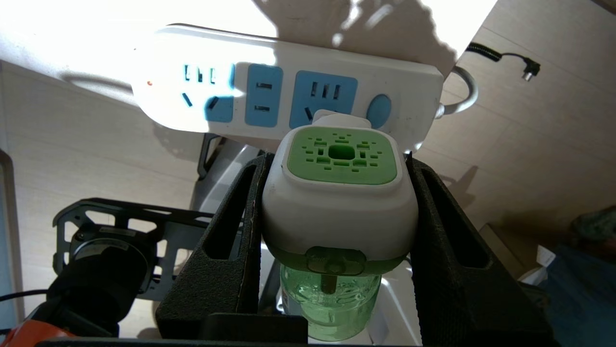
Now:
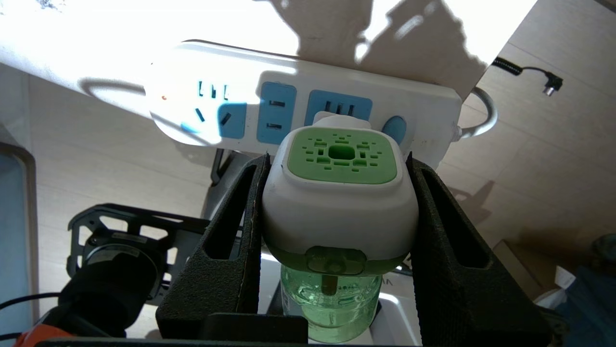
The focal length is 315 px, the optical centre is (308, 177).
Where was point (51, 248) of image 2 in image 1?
[34, 251]
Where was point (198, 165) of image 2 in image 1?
[184, 160]
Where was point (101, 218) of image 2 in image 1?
[87, 212]
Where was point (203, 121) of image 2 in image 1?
[190, 106]
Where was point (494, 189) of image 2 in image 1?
[477, 174]
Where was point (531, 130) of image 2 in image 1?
[511, 115]
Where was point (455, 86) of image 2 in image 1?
[436, 64]
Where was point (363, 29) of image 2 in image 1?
[346, 8]
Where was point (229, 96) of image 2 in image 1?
[215, 80]
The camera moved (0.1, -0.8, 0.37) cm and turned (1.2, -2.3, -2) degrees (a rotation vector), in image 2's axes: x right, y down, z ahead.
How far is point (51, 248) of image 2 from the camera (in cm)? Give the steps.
Same point in image 1: (34, 251)
Lens distortion: small
Without the rotation = (34, 251) rotated by (-1.2, 2.3, 2) degrees = (52, 246)
Shift in y = 246 − 248 = -2 px, too small to triangulate
Estimated depth ≈ 125.5 cm
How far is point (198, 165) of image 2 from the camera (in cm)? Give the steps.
Same point in image 1: (184, 160)
Lens distortion: small
Without the rotation = (184, 160) rotated by (-1.2, 2.3, 2) degrees = (199, 163)
Shift in y = 163 − 165 = -2 px, too small to triangulate
Estimated depth ≈ 108.5 cm
